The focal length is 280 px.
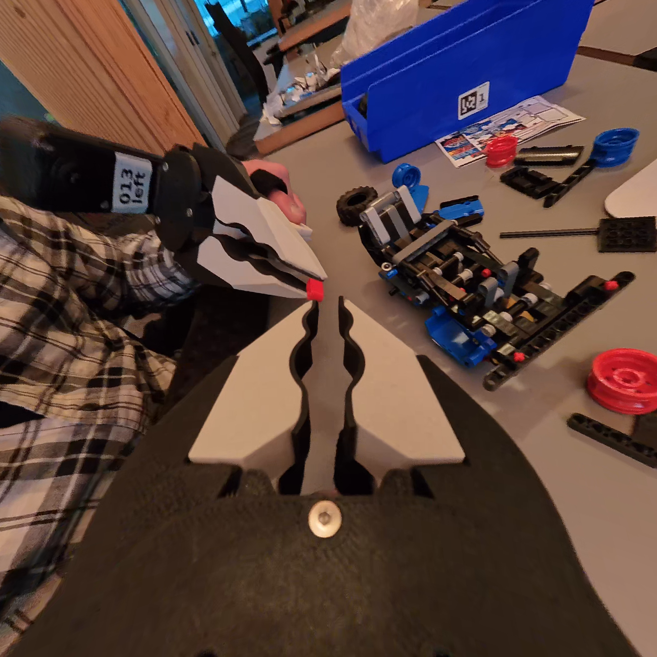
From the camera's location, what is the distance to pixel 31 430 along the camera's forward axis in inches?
7.36

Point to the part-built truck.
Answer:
[473,284]

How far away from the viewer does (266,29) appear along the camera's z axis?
14.290 feet

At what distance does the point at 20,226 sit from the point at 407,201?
1.224 feet

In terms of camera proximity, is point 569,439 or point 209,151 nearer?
point 569,439

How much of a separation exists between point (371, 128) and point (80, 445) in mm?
474

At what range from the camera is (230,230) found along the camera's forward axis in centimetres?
21.6

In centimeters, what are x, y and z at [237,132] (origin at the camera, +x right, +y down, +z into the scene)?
(-144.5, -312.3, 440.2)

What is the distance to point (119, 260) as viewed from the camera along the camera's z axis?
0.371 m

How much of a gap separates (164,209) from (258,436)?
21.8 centimetres

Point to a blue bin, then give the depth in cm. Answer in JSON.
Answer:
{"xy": [444, 81], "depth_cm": 35.8}

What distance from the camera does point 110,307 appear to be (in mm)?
371

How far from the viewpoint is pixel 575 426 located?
15.5 centimetres

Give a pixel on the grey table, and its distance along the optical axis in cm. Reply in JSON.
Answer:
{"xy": [589, 506], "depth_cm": 13.9}

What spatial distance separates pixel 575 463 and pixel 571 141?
353 mm

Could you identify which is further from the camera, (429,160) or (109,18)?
(109,18)

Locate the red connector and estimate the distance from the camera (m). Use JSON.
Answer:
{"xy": [314, 290], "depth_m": 0.161}

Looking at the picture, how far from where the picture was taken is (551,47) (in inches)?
13.74

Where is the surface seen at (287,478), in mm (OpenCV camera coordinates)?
(-30, 108, 198)

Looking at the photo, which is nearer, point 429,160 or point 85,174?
point 85,174

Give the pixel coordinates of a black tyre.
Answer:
[356,205]

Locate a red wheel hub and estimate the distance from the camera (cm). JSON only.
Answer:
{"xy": [623, 380], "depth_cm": 15.5}

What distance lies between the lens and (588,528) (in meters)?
0.135
